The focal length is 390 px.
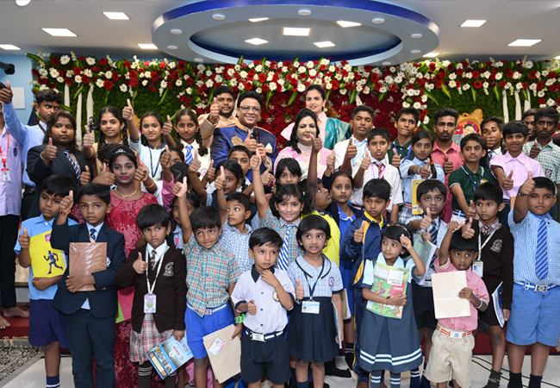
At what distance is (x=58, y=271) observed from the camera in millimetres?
2627

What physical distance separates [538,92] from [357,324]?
6.77 m

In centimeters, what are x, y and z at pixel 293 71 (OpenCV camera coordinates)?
(24, -219, 702)

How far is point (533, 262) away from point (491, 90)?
5.66 m

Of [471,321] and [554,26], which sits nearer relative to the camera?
[471,321]

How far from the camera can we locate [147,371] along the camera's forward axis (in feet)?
8.48

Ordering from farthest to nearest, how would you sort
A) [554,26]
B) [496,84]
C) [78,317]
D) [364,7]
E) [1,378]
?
[496,84]
[554,26]
[364,7]
[1,378]
[78,317]

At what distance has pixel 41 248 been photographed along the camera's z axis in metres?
2.62

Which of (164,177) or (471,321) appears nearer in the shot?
(471,321)

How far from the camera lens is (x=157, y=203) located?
2.85 m

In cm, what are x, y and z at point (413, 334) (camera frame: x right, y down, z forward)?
(86, 90, 252)

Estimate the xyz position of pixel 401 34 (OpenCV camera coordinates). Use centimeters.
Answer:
(164, -215, 529)

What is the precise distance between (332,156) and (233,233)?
97 cm

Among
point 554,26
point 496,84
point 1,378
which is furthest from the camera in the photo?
point 496,84

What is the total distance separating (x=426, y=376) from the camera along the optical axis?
8.62 feet

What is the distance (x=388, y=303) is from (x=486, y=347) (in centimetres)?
149

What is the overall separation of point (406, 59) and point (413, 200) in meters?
4.07

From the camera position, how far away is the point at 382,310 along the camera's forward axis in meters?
2.51

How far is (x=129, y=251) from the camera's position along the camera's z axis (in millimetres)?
2746

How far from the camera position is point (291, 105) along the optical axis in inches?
291

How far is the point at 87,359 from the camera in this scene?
2518 millimetres

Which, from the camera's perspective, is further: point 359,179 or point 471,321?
point 359,179

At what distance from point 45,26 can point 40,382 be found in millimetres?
5010
